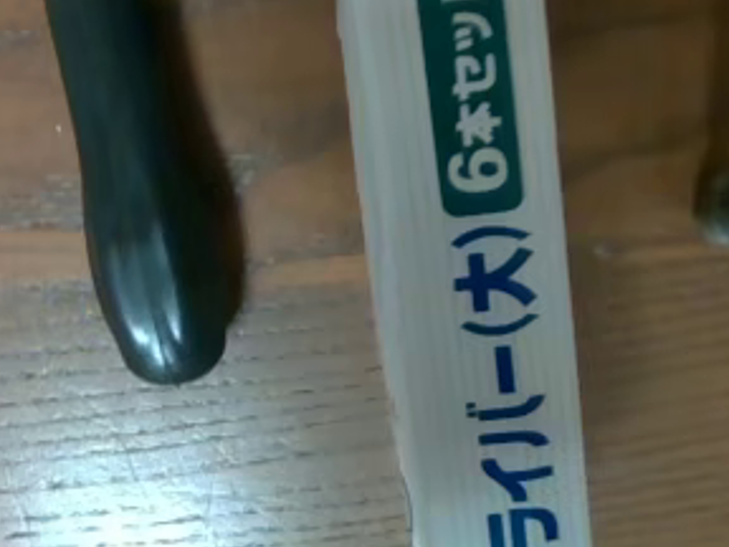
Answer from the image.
At what distance from the camera does point (702, 330) appear? -> About 0.174 m from the camera.
Between point (105, 254) and point (717, 517), which is at greater depth? -> Farther: point (717, 517)
Checking: how far is point (234, 100) from my camera right now? -> It's roughly 0.165 m from the lens.
How far from point (380, 84) is point (105, 254)? -> Approximately 0.079 m.
Point (335, 239) is how far from the camera? -> Roughly 0.170 m.
Which is farther from the spot the photo was taken from, point (74, 173) or point (380, 84)? -> Probably point (74, 173).
